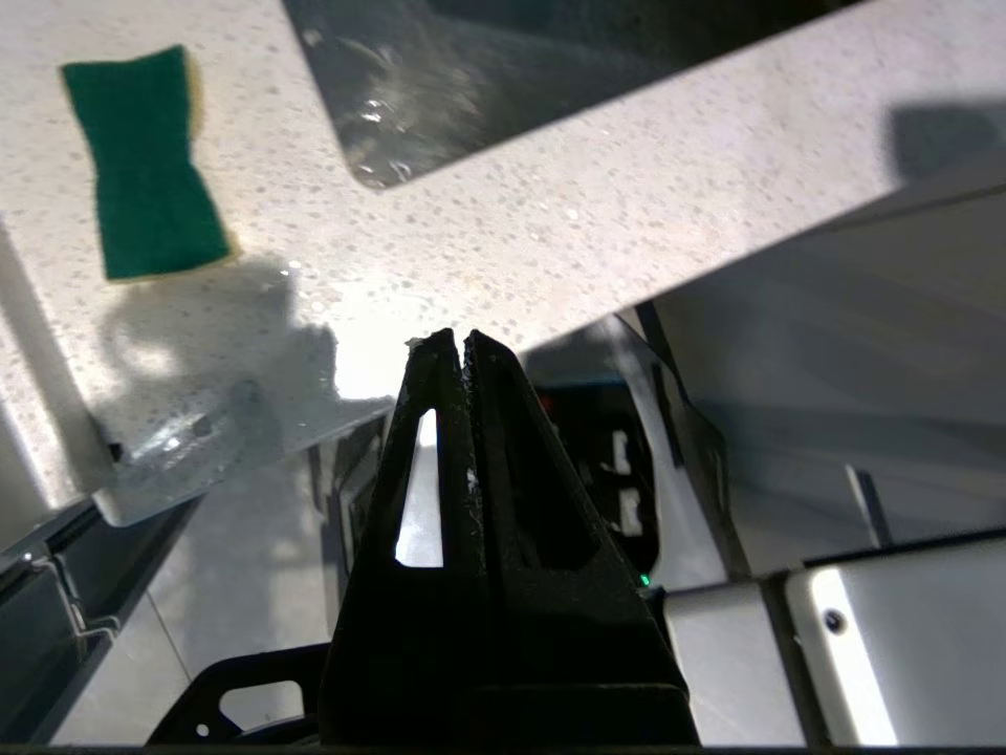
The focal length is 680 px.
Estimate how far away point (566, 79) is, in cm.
34.3
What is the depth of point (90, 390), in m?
0.311
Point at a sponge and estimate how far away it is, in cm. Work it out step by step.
Location: (162, 237)
Edge pixels: (123, 61), (170, 271)
Apparent span = √((170 − 123)² + (271 − 61)²) = 215 px
True span ≈ 9.7 cm
Depth = focal length × true span ÷ apparent span = 680 × 9.7 ÷ 215 = 30.7 cm
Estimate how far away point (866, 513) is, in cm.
85.7
